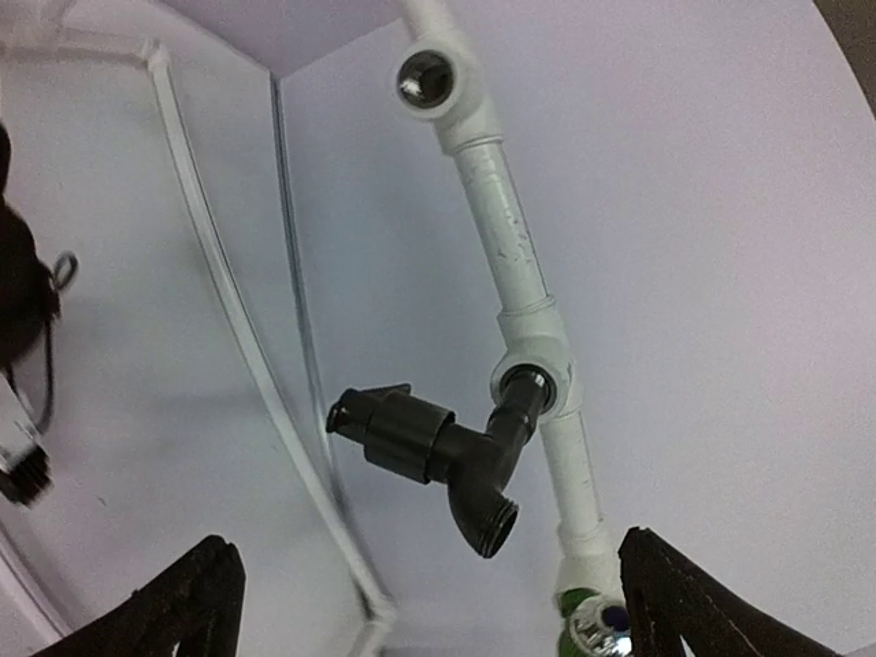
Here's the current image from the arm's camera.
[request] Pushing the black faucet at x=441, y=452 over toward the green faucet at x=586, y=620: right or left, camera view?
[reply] right
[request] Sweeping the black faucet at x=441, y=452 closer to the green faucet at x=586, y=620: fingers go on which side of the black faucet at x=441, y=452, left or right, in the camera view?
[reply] left
